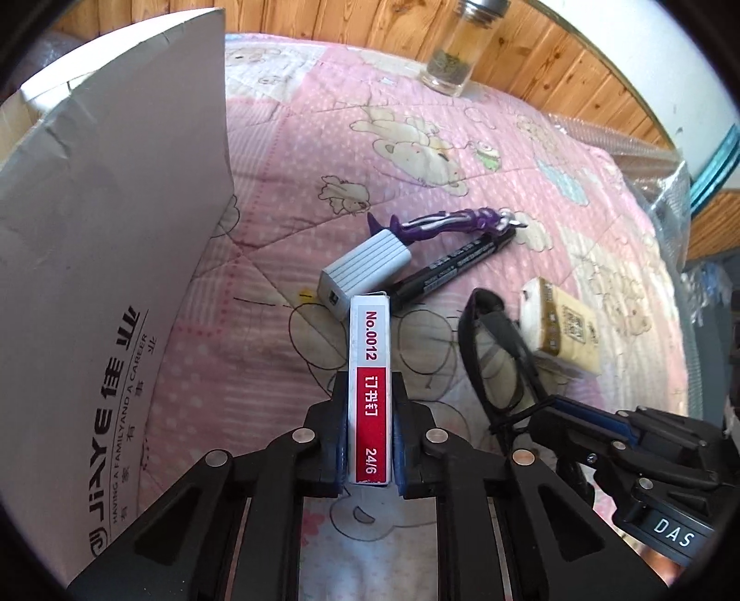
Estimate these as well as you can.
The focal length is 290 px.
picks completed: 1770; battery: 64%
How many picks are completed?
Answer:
1770 picks are completed.
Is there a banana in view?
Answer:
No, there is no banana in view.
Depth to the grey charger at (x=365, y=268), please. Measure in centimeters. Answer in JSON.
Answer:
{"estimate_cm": 13.0}
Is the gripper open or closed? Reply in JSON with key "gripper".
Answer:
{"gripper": "closed"}
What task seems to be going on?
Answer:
The gripper seems to be picking up or moving a small red and white box of staples among items on a pink quilt.
